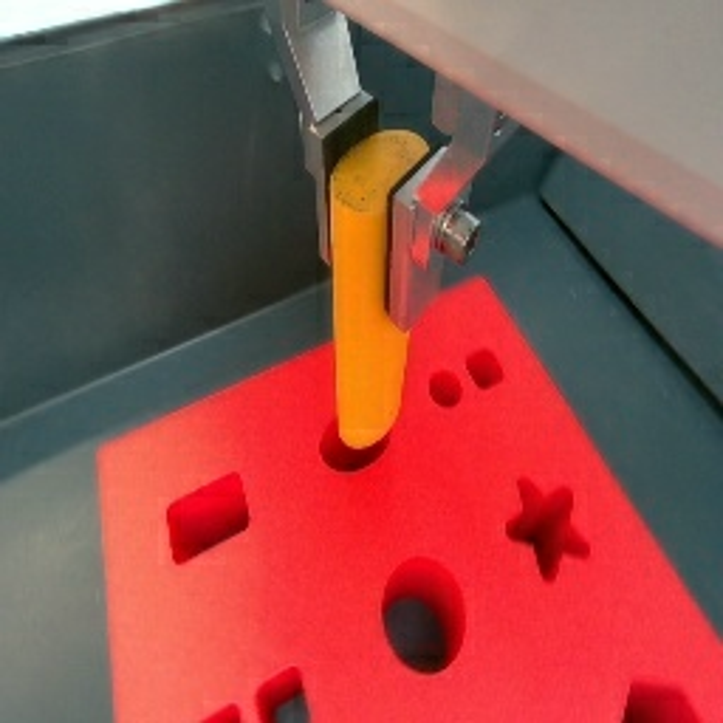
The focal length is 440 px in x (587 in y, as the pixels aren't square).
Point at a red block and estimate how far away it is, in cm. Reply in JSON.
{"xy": [261, 563], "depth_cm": 19.1}
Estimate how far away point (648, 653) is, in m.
0.176
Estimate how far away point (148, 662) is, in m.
0.173
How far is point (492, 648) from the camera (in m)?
0.177
